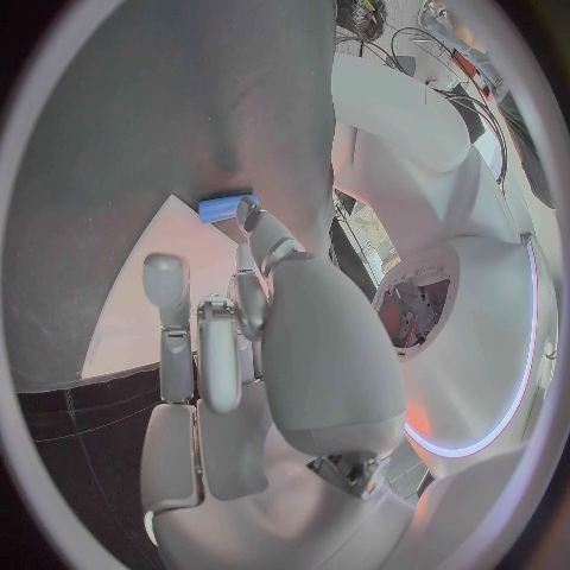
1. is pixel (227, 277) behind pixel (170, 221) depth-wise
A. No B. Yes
B.
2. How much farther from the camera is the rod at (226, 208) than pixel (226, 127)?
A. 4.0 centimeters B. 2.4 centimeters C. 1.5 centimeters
A.
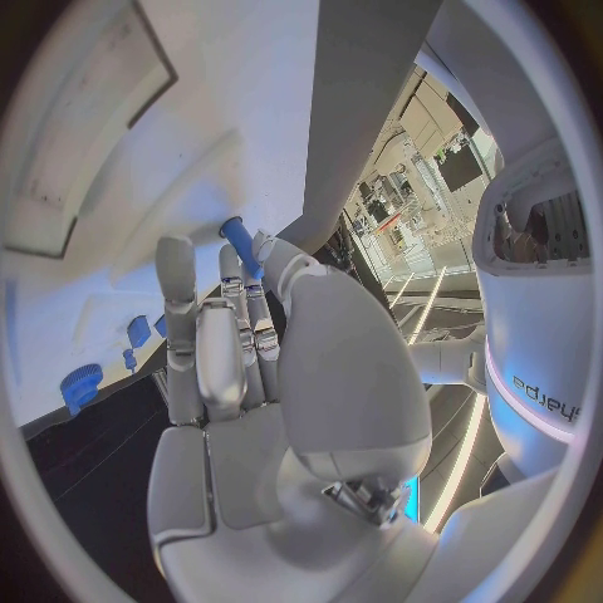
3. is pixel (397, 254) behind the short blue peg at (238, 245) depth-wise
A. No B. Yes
B.
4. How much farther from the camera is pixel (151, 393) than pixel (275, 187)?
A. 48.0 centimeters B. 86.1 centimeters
A.
